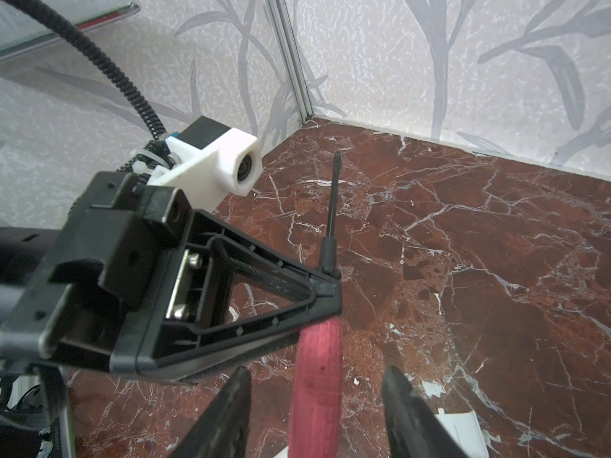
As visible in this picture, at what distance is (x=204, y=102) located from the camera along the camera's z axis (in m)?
0.606

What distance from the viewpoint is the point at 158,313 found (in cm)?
9.9

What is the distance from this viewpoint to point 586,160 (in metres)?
0.379

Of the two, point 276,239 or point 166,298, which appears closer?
point 166,298

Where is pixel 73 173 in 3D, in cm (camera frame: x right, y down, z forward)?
(-43.7, -9.9, 50.4)

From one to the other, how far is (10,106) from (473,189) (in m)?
0.744

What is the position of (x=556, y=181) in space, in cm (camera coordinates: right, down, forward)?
(37.0, -6.6, 36.9)

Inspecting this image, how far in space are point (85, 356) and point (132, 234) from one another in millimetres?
41

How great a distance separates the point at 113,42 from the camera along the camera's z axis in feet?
1.553

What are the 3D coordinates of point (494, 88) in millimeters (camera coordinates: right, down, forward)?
(310, -216, 415)

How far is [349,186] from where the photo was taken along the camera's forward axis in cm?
49.6

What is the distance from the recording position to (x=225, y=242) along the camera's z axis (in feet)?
0.406

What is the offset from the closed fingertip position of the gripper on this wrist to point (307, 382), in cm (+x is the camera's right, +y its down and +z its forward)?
(-0.1, 1.0, 1.5)

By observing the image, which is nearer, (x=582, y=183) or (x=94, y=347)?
(x=94, y=347)

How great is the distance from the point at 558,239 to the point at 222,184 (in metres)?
0.403

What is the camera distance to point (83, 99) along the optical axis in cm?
47.5

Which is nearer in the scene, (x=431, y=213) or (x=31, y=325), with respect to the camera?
(x=31, y=325)

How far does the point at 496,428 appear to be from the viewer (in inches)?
8.92

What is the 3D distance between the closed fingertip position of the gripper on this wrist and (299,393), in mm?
21

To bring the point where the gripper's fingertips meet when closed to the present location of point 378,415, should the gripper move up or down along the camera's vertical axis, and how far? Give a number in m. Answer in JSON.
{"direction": "down", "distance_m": 0.126}

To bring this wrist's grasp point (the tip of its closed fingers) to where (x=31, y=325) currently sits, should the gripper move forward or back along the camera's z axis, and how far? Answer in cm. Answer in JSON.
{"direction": "back", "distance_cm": 2.0}

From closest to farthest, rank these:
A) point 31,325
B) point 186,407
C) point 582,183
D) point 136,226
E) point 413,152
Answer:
point 31,325 < point 136,226 < point 186,407 < point 582,183 < point 413,152

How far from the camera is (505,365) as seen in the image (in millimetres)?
253

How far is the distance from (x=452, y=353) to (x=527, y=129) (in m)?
0.373

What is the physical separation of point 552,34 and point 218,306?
1.659 feet

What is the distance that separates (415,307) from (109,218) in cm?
31.7

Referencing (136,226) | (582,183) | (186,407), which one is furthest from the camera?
(582,183)
